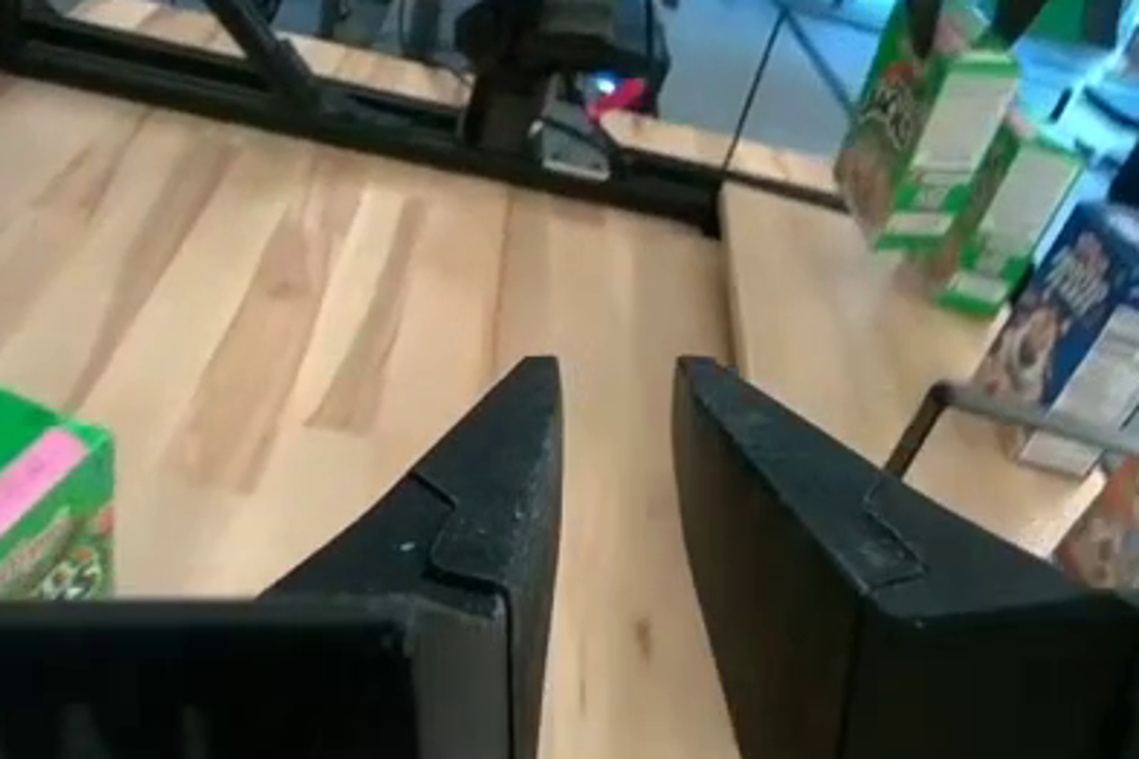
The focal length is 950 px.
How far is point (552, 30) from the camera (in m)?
0.635
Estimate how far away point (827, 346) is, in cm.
53.9
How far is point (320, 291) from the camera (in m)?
0.540
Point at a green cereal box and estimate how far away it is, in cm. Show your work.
Location: (931, 108)
Opposite edges: (872, 241), (971, 12)
Size in pixels = √((971 − 872)² + (241 − 12)²) = 249 px
Actual size ≈ 12.8 cm
Depth = focal length × actual size ÷ size in pixels = 950 × 12.8 ÷ 249 = 48.8 cm
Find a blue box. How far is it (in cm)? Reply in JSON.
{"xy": [1111, 308], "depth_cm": 43.8}
